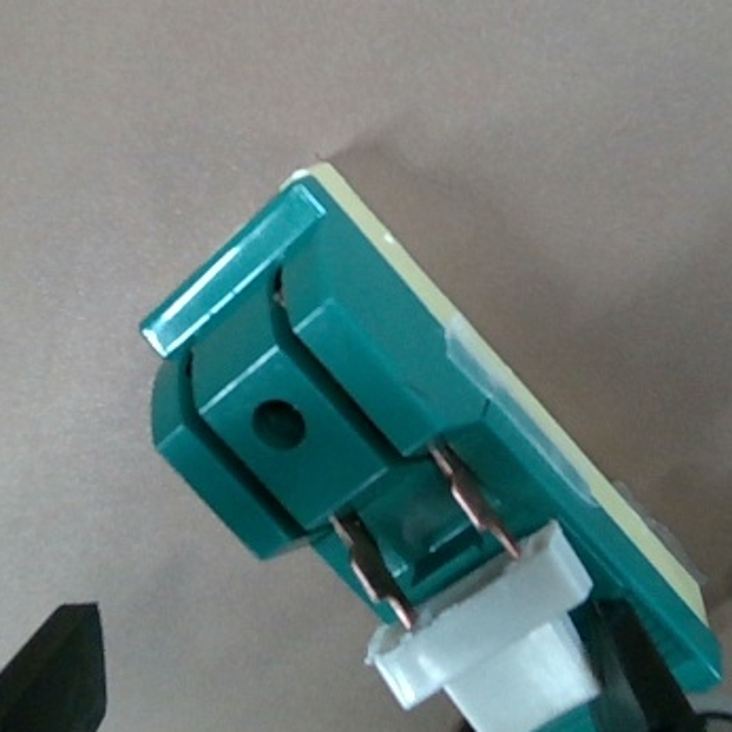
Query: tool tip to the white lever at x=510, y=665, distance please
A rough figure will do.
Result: 4 cm
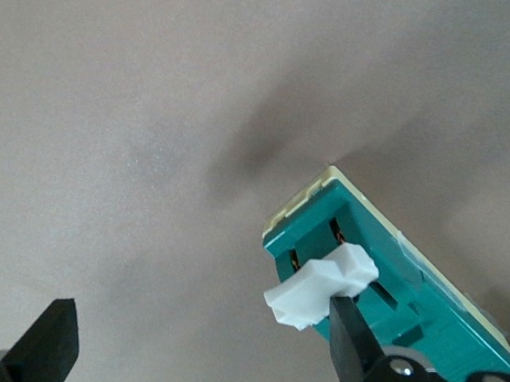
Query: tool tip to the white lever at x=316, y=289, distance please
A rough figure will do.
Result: 5 cm
